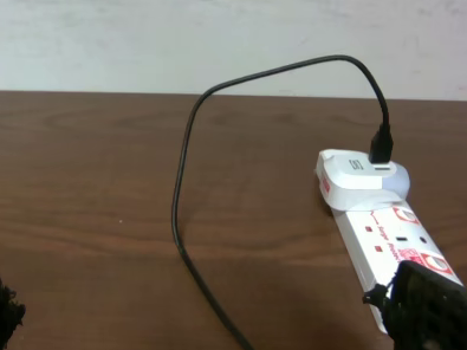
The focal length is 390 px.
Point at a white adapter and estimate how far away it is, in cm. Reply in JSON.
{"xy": [363, 187], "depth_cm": 31.6}
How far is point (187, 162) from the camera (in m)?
0.44
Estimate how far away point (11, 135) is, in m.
0.50
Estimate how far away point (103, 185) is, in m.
0.40
